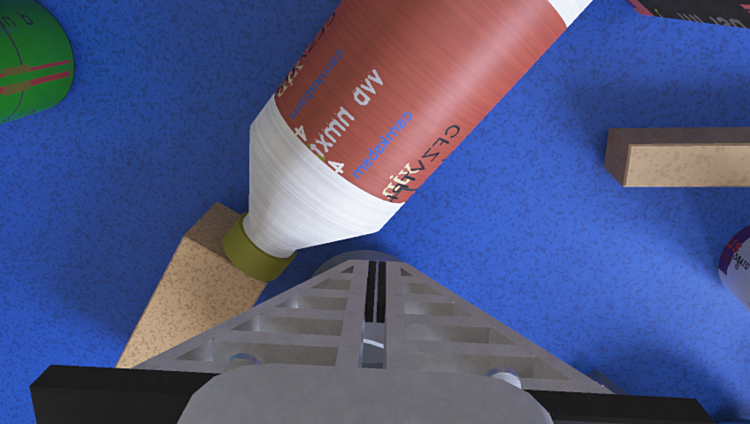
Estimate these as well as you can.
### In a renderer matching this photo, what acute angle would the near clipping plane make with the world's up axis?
67°

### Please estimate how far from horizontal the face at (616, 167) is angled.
90°

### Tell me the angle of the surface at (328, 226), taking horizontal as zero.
40°

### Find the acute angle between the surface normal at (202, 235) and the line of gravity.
90°

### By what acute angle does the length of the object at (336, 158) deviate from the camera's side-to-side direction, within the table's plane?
51°

